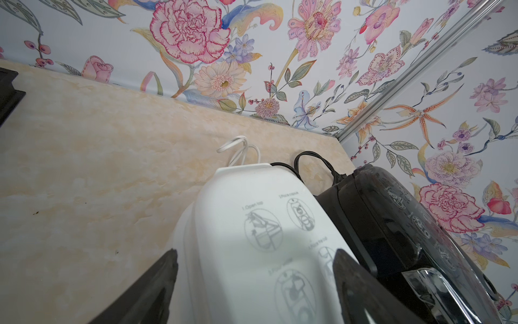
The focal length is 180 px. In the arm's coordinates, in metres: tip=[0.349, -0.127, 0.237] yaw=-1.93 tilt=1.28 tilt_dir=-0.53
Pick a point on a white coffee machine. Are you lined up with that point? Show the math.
White coffee machine: pixel (252, 219)
Going straight down, the gripper lands at: (256, 260)
Error right in the picture ~ -0.005 m
Error up in the picture ~ 0.018 m
Picture right, in the arm's axes = (cos(yaw), sin(yaw)) = (cos(-1.93), sin(-1.93)) = (-0.352, -0.936)
Picture up, in the arm's axes = (-sin(yaw), cos(yaw)) = (0.936, -0.352)
Move = error right * picture right + error up * picture up = -0.005 * (-0.352, -0.936) + 0.018 * (0.936, -0.352) = (0.019, -0.002) m
Target = tip + move = (0.349, -0.127) + (0.019, -0.002) = (0.368, -0.129) m
Length of the move = sqrt(0.019**2 + (-0.002)**2) = 0.019 m
Lined up (within 0.02 m)? 0.019 < 0.02, so yes
